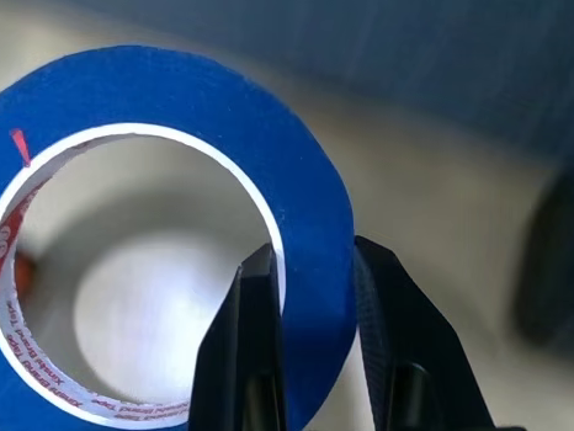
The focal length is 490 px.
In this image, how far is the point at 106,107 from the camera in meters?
0.117

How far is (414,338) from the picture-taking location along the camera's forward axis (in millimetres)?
87

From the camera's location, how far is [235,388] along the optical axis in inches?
3.21

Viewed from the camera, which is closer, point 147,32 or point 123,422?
point 123,422

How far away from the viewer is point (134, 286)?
0.639ft

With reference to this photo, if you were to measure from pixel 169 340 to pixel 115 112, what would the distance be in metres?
0.103

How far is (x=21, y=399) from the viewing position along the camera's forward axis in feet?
0.384

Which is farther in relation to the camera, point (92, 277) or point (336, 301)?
point (92, 277)

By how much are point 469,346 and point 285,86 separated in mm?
143

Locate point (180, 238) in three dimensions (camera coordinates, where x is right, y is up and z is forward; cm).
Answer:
(-4.4, -1.0, 20.2)

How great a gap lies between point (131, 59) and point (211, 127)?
25mm

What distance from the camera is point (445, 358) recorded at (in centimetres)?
8.3

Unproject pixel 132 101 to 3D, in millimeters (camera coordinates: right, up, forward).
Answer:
(-37, 27, 117)

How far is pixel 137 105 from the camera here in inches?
4.63

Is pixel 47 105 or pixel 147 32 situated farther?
pixel 147 32

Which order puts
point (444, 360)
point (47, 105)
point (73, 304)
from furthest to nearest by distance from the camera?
1. point (73, 304)
2. point (47, 105)
3. point (444, 360)

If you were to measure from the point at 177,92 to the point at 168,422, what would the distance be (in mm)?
82

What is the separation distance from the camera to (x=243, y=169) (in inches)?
4.76

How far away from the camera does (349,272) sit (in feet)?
0.402

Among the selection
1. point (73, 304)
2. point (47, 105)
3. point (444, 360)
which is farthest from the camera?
point (73, 304)

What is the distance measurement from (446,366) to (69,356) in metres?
0.153

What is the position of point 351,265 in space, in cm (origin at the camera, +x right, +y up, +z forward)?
(1.6, -1.3, 12.3)

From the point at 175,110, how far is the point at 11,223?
0.168ft
